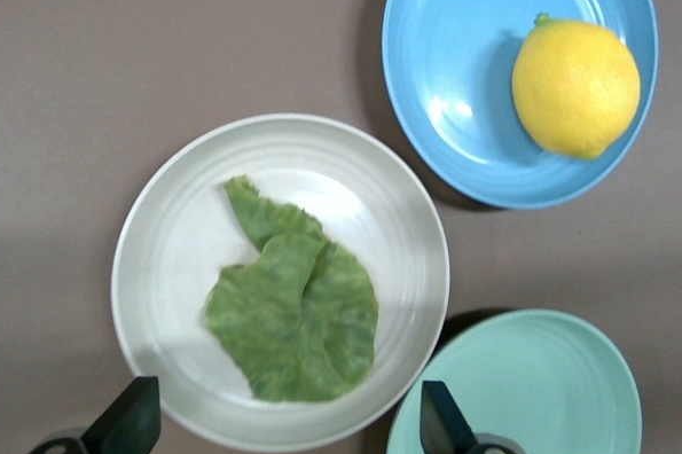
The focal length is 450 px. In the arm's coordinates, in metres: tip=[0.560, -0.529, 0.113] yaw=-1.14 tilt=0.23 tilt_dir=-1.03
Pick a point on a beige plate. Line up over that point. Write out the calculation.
Beige plate: pixel (167, 241)
Spot straight below the gripper: (263, 327)
Error right in the image ≈ -0.051 m
Error up in the image ≈ 0.053 m
Image right, in the arm's axes = (cos(yaw), sin(yaw)) = (cos(-1.14), sin(-1.14)) = (0.418, -0.909)
Image up, in the arm's axes = (-sin(yaw), cos(yaw)) = (0.909, 0.418)
Move = error right × image right + error up × image up = -0.051 × (0.418, -0.909) + 0.053 × (0.909, 0.418) = (0.027, 0.069) m
New position = tip + move = (0.560, -0.529) + (0.027, 0.069) = (0.587, -0.460) m
Distance to move = √(0.027² + 0.069²) = 0.074 m
Lined up already (within 0.02 m)? 0.074 ≥ 0.02, so no
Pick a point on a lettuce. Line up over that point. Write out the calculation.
Lettuce: pixel (298, 320)
Spot straight below the gripper: (263, 327)
Error right in the image ≈ 0.021 m
Error up in the image ≈ 0.003 m
Image right, in the arm's axes = (cos(yaw), sin(yaw)) = (cos(-1.14), sin(-1.14)) = (0.418, -0.909)
Image up, in the arm's axes = (-sin(yaw), cos(yaw)) = (0.909, 0.418)
Move = error right × image right + error up × image up = 0.021 × (0.418, -0.909) + 0.003 × (0.909, 0.418) = (0.012, -0.018) m
New position = tip + move = (0.560, -0.529) + (0.012, -0.018) = (0.572, -0.547) m
Distance to move = √(0.012² + (-0.018)²) = 0.022 m
Lined up already (within 0.02 m)? 0.022 ≥ 0.02, so no
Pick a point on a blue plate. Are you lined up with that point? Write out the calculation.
Blue plate: pixel (452, 69)
Spot straight below the gripper: (263, 327)
Error right in the image ≈ 0.128 m
Error up in the image ≈ 0.159 m
Image right, in the arm's axes = (cos(yaw), sin(yaw)) = (cos(-1.14), sin(-1.14)) = (0.418, -0.909)
Image up, in the arm's axes = (-sin(yaw), cos(yaw)) = (0.909, 0.418)
Move = error right × image right + error up × image up = 0.128 × (0.418, -0.909) + 0.159 × (0.909, 0.418) = (0.198, -0.050) m
New position = tip + move = (0.560, -0.529) + (0.198, -0.050) = (0.758, -0.579) m
Distance to move = √(0.198² + (-0.050)²) = 0.204 m
Lined up (within 0.02 m)? 0.204 ≥ 0.02, so no
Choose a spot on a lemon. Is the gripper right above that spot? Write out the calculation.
Lemon: pixel (575, 86)
Spot straight below the gripper: (263, 327)
Error right in the image ≈ 0.177 m
Error up in the image ≈ 0.136 m
Image right, in the arm's axes = (cos(yaw), sin(yaw)) = (cos(-1.14), sin(-1.14)) = (0.418, -0.909)
Image up, in the arm's axes = (-sin(yaw), cos(yaw)) = (0.909, 0.418)
Move = error right × image right + error up × image up = 0.177 × (0.418, -0.909) + 0.136 × (0.909, 0.418) = (0.198, -0.104) m
New position = tip + move = (0.560, -0.529) + (0.198, -0.104) = (0.758, -0.633) m
Distance to move = √(0.198² + (-0.104)²) = 0.224 m
Lined up (within 0.02 m)? 0.224 ≥ 0.02, so no
